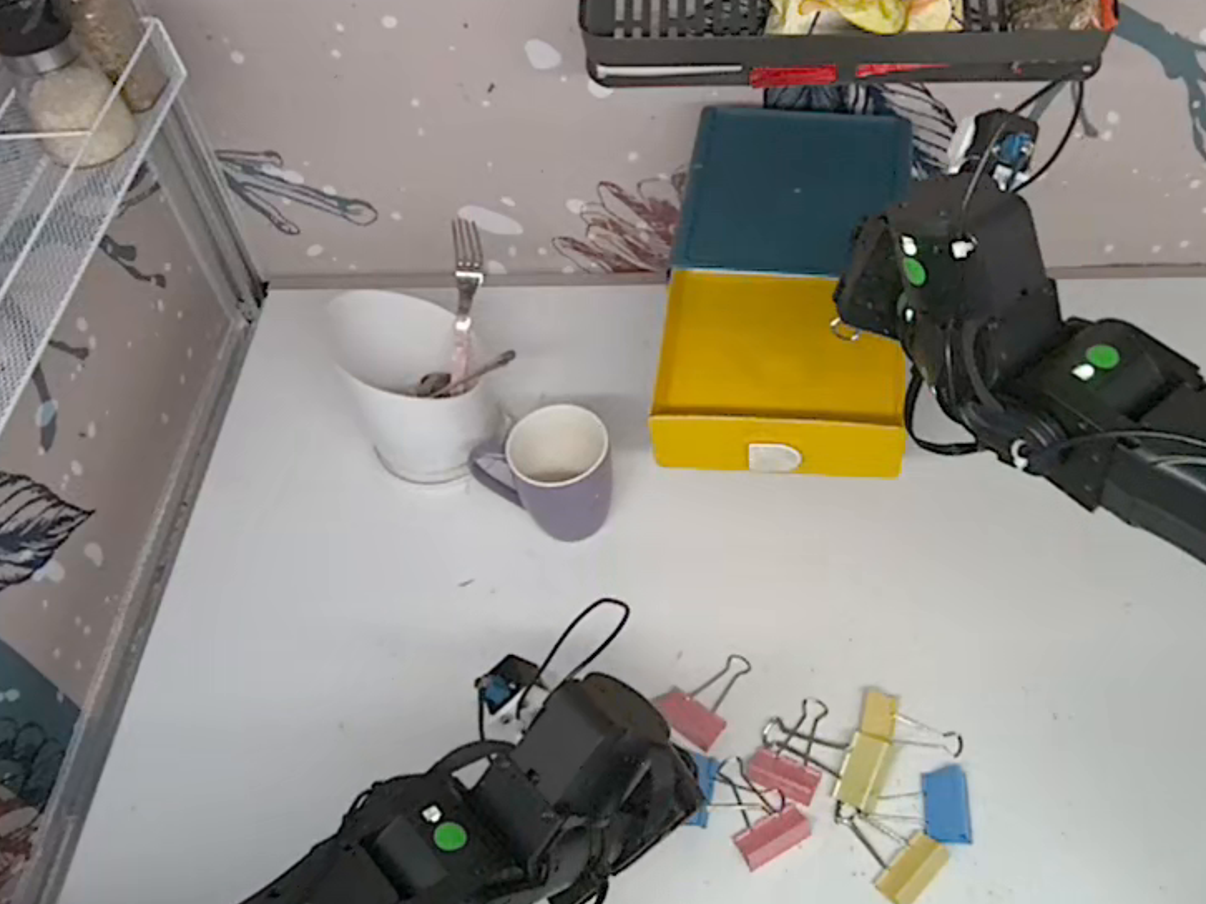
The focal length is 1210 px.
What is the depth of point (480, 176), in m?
1.189
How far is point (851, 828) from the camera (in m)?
0.871
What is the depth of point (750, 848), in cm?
85.9
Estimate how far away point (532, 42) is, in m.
1.091
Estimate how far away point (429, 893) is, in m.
0.549
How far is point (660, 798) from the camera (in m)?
0.633
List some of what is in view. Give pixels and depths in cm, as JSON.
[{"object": "pink binder clip", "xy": [758, 841], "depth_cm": 85.8}, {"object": "white utensil cup", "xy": [396, 353], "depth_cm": 105.3}, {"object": "white wire spice shelf", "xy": [22, 181], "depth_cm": 86.5}, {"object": "metal fork", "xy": [467, 243], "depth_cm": 104.0}, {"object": "small clear spice jar", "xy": [112, 39], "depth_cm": 86.9}, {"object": "black lid spice jar", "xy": [77, 113], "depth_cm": 84.2}]
